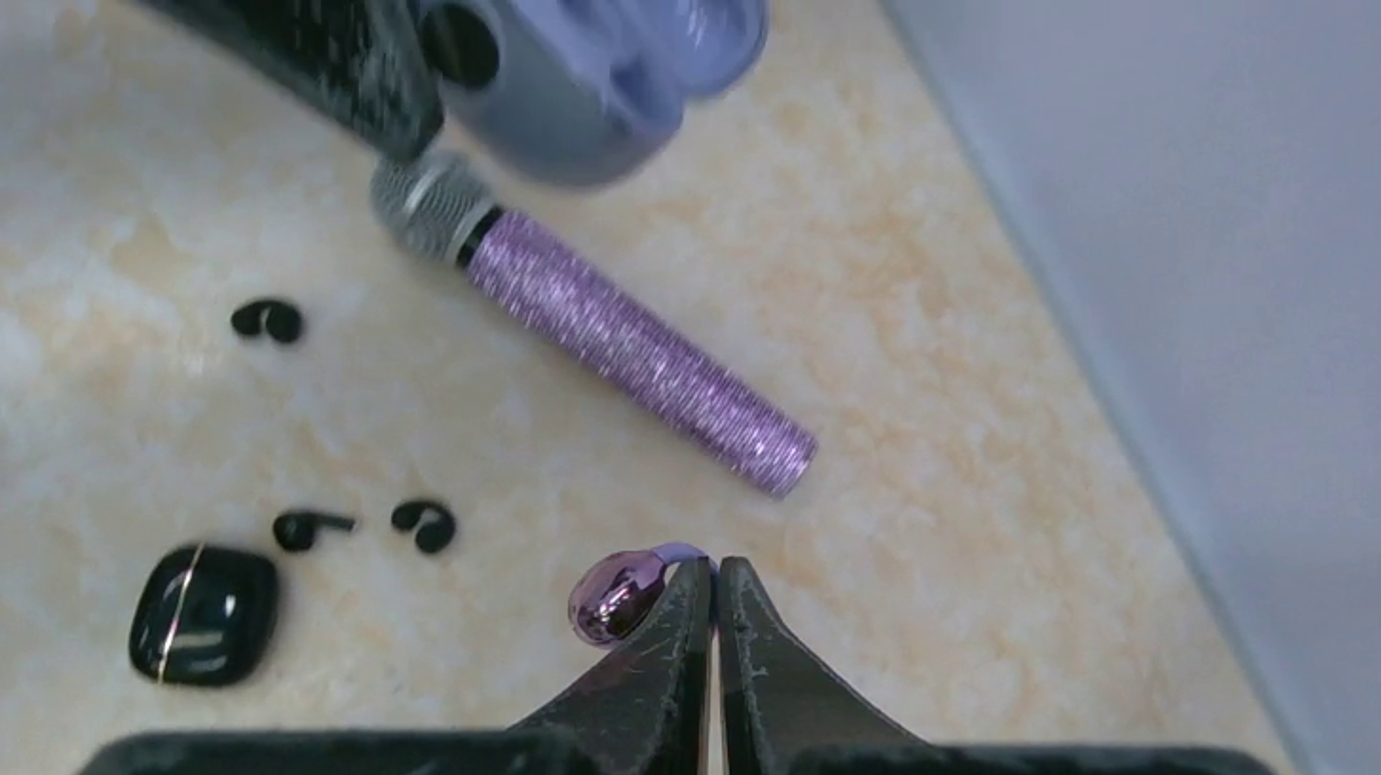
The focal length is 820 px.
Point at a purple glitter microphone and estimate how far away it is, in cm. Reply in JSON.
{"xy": [434, 204], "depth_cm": 35.3}
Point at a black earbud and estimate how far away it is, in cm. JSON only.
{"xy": [422, 517], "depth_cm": 35.6}
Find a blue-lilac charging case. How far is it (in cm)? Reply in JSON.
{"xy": [601, 71], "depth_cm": 13.1}
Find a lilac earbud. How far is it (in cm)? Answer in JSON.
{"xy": [618, 589], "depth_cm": 13.9}
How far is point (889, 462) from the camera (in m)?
0.46
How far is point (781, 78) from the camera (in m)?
0.51
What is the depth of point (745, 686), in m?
0.09
